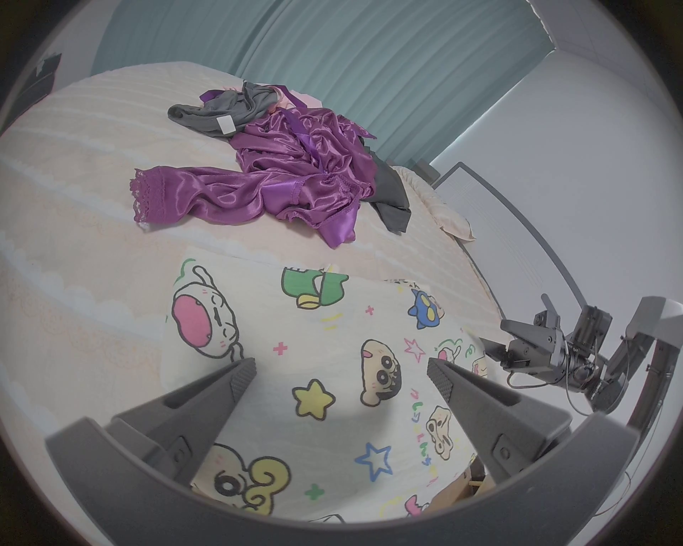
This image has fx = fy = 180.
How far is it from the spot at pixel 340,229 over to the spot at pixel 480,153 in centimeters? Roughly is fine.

169

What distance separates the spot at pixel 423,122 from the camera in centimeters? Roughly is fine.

122

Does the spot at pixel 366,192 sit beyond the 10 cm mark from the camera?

yes

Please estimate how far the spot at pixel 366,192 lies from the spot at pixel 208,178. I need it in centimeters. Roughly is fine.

26

